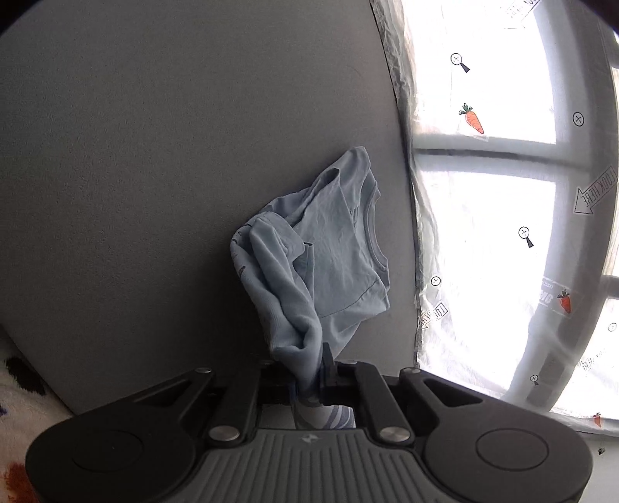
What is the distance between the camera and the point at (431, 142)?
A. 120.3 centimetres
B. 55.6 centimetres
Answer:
B
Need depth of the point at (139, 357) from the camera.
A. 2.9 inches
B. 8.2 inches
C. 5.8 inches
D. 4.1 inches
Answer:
B
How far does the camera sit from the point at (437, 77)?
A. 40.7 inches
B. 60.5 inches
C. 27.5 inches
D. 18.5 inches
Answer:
D
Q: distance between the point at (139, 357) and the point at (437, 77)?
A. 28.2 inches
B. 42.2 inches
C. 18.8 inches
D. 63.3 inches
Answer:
A
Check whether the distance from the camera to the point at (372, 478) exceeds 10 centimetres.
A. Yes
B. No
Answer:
B
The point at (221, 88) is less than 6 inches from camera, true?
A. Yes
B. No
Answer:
B
